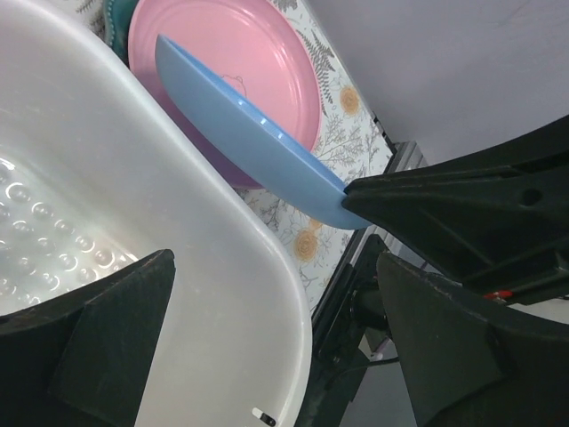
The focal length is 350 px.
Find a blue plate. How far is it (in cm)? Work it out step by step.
Location: (232, 124)
Opposite edges: (155, 60), (355, 228)
Span in pixels = √((355 − 155)² + (228 − 60)²) = 261 px
Actual span ≈ 14.5 cm
Depth = focal length × actual span / span in pixels = 350 × 14.5 / 261 = 19.4 cm
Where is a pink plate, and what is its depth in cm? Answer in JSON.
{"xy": [244, 39], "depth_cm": 33.5}
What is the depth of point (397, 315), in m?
0.124
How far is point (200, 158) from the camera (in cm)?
18.1
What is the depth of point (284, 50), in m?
0.364
